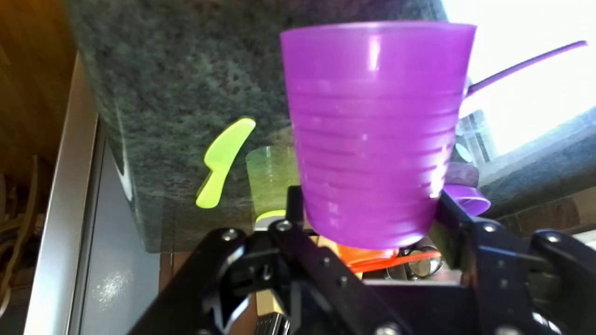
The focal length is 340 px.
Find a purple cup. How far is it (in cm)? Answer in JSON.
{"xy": [377, 116], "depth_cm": 11.0}
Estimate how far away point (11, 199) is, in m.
2.011
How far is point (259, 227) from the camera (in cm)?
44.1
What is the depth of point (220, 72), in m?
0.187
